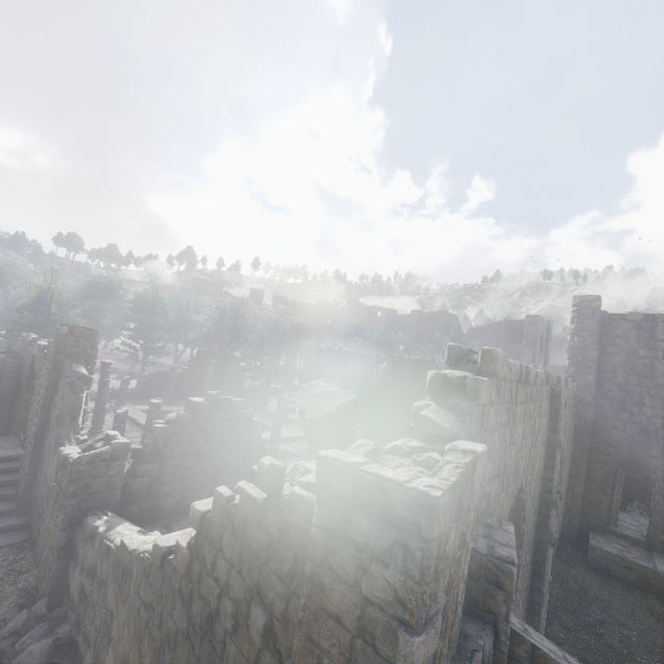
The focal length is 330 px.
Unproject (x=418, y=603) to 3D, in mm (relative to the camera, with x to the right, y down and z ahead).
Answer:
(707, 2214, 2709)

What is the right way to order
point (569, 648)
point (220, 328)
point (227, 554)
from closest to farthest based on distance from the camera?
point (227, 554)
point (569, 648)
point (220, 328)

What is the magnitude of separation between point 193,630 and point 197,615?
0.84 feet

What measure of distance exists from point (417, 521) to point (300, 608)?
5.96ft

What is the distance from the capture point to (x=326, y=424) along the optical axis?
29.2 meters

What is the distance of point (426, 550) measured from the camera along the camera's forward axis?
2.72 m

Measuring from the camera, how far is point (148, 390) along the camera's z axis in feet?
95.8

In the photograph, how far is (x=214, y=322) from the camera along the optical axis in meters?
54.0

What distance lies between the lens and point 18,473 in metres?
14.0

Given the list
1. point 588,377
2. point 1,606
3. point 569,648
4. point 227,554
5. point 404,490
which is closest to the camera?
point 404,490

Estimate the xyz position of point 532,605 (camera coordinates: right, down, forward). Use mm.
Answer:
(6009, 8183, 9938)

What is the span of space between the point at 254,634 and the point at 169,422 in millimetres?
8411

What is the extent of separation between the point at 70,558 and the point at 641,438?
23.6m

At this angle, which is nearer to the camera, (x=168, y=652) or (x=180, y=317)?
(x=168, y=652)

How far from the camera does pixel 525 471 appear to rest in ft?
25.8

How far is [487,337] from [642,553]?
125 feet

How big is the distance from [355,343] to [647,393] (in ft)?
104

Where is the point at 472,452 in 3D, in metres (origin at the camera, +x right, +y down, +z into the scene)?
(1.44, 1.23, 3.39)

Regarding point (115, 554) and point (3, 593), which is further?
point (3, 593)

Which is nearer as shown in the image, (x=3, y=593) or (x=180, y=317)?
(x=3, y=593)

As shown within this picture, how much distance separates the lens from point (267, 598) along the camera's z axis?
424 centimetres

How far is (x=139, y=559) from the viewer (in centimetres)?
673

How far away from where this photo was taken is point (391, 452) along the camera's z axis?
397 centimetres
